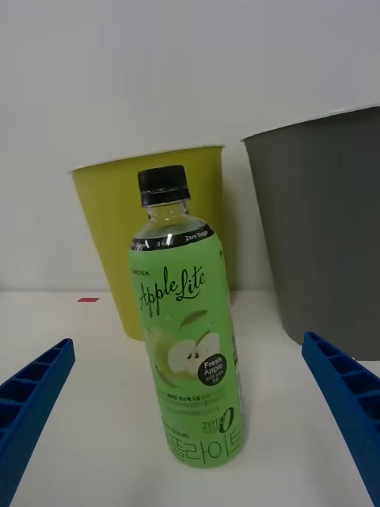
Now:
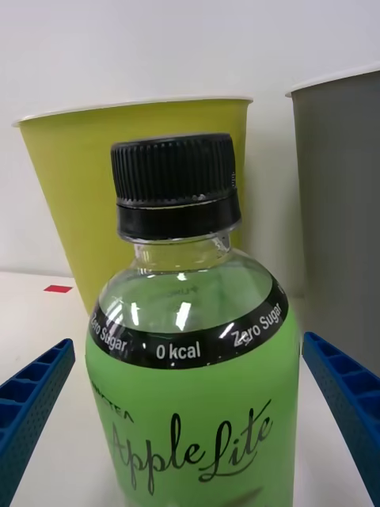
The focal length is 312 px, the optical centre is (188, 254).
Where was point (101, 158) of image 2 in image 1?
[126, 188]
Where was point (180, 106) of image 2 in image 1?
[173, 154]
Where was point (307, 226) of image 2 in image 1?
[264, 226]
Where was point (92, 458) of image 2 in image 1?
[123, 390]
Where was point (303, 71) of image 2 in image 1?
[262, 124]
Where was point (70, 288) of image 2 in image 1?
[97, 299]
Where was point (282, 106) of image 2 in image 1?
hidden
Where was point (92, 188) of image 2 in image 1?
[120, 207]
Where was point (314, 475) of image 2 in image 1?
[274, 388]
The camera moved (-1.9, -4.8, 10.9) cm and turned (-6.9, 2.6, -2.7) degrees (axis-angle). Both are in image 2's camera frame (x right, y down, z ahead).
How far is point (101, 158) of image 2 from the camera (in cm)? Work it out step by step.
In image 1: (126, 188)
Lens distortion: small
Without the rotation = (126, 188) rotated by (6.9, -2.6, 2.7) degrees = (113, 143)
Disparity in y = 143 - 158 = -15 px
Pixels from centre = 143 - 254 = -111 px
Depth = (focal length · move down - pixels from centre · move ahead) / disparity = (312 · (-4.8) - (-111) · 10.9) / (-15) = (-1497.6 - (-1209.9)) / (-15) = -287.7 / (-15) = 19.2 cm
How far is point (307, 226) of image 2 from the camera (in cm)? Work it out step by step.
In image 1: (264, 226)
Lens distortion: small
Without the rotation = (264, 226) rotated by (6.9, -2.6, 2.7) degrees = (252, 191)
Disparity in x = 252 - 307 = -55 px
Pixels from centre = 252 - 188 = 64 px
Depth = (focal length · move right - pixels from centre · move ahead) / disparity = (312 · (-1.9) - 64 · 10.9) / (-55) = (-592.8 - 697.6) / (-55) = -1290.4 / (-55) = 23.5 cm
